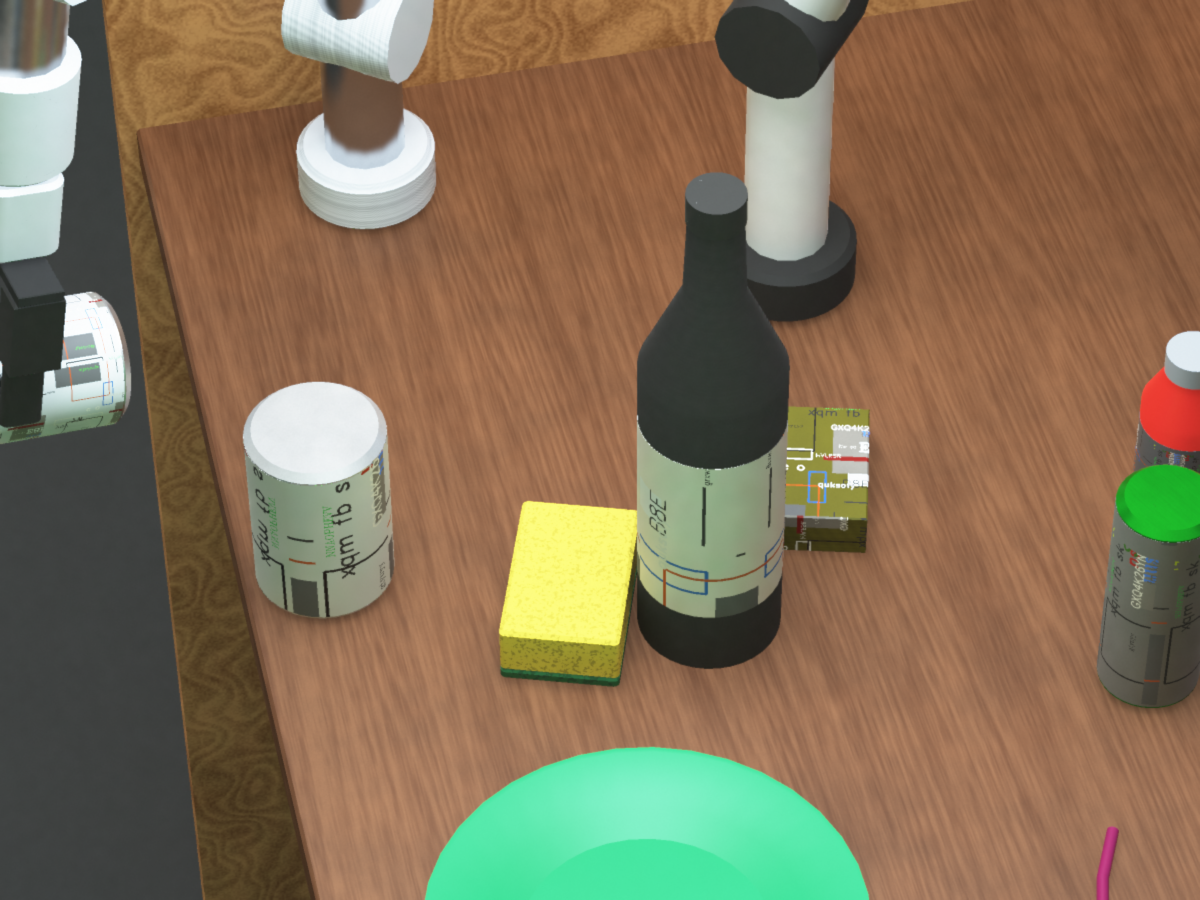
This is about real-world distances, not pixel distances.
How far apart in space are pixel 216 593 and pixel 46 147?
889mm

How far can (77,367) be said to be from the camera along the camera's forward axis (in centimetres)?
213.4

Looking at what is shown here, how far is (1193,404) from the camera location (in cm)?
229.1

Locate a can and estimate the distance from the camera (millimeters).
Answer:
(319, 499), 2253 millimeters

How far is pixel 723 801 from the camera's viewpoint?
7.275 feet

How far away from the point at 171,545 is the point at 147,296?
0.22 m

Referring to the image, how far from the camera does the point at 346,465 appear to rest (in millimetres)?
2248

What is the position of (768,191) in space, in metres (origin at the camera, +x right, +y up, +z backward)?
(0.093, 0.143, -2.428)

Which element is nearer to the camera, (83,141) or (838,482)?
(838,482)

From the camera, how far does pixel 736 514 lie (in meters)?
2.21

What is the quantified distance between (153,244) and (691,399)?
1.965ft

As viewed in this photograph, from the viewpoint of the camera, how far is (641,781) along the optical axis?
2225 millimetres

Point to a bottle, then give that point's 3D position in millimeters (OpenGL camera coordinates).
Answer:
[711, 450], at (55, 0, -2180)

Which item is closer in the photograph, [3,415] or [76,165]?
[3,415]

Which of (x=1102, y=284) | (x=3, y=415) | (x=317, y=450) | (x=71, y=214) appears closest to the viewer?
(x=3, y=415)

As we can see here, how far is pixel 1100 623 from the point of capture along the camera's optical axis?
2.32 meters

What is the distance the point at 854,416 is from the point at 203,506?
59.5 centimetres

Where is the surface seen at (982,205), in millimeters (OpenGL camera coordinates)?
(221, 141, -2544)

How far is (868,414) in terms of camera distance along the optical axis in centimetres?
238.9
